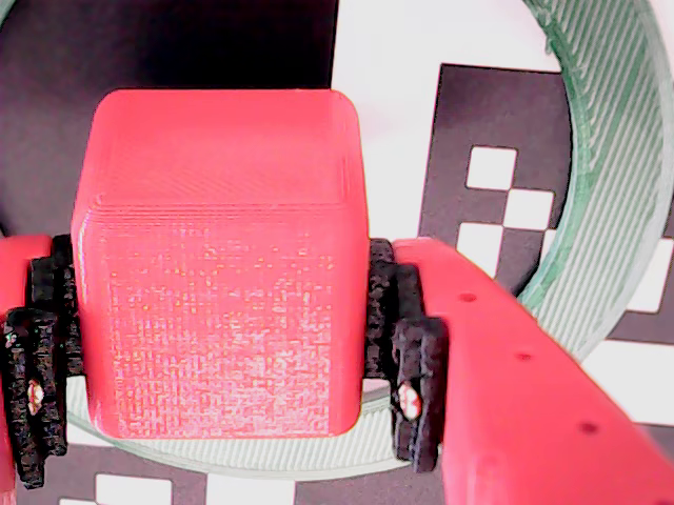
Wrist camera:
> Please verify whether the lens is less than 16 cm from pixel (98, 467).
yes
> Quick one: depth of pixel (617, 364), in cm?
8.1
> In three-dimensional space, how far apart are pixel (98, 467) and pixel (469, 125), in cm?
6.4
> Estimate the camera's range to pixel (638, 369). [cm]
8.1
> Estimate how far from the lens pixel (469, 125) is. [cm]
7.4
